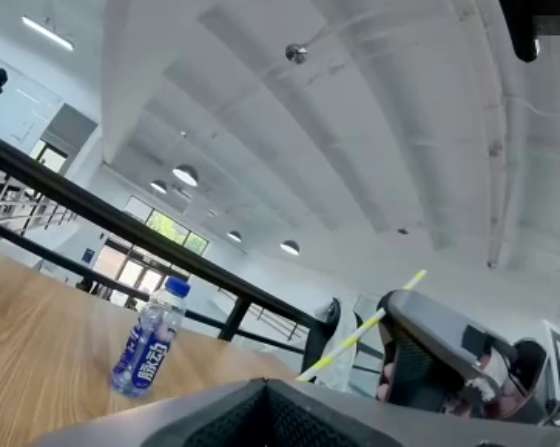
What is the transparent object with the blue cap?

It is a plastic drink bottle with a blue label bearing white characters.

pixel (x=263, y=185) vs pixel (x=420, y=174), which is further away

pixel (x=263, y=185)

From this vantage point, how far off is the bottle @ (x=148, y=338)?

0.29 metres

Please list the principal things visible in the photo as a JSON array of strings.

["bottle", "table", "yellow stick-like object", "gripper", "black railing", "ceiling lamps", "windows", "white ceiling"]

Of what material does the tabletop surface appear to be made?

Wood or wood-effect laminate.

